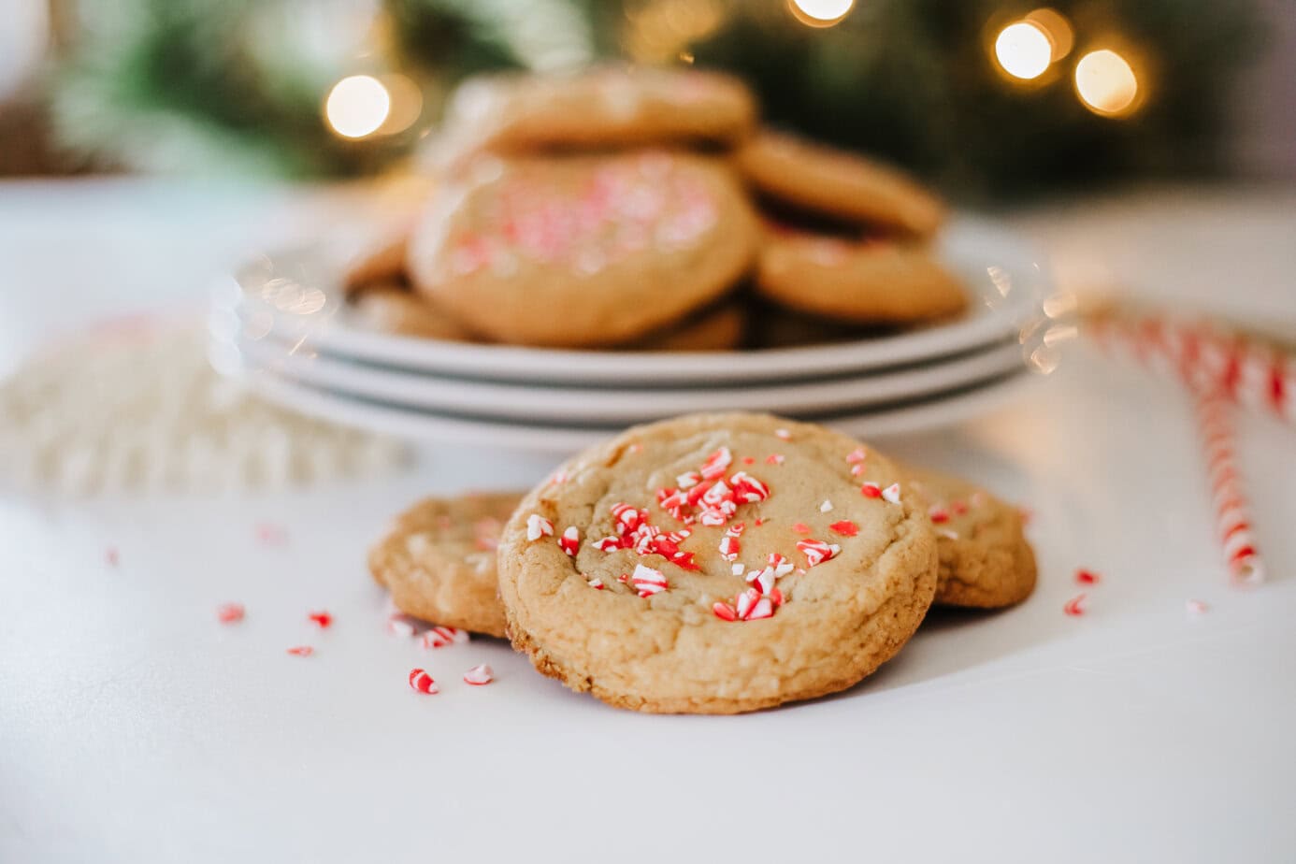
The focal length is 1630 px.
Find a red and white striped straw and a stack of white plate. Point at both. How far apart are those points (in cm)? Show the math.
Red and white striped straw: at (1229, 490), depth: about 38.4 cm
Stack of white plate: at (626, 387), depth: about 38.2 cm
Gap in the image plane: about 14.4 cm
Depth gap = 38.4 - 38.2 = 0.2 cm
Distance = sqrt(gap in the image plane^2 + depth gap^2) = sqrt(14.4^2 + 0.2^2) = 14.4 cm
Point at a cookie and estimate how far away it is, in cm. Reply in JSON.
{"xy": [717, 565], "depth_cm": 31.7}
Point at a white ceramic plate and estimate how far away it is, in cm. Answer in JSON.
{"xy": [325, 326], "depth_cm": 40.6}
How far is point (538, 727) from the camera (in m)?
0.30
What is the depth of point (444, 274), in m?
0.42
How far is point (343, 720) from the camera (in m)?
0.30
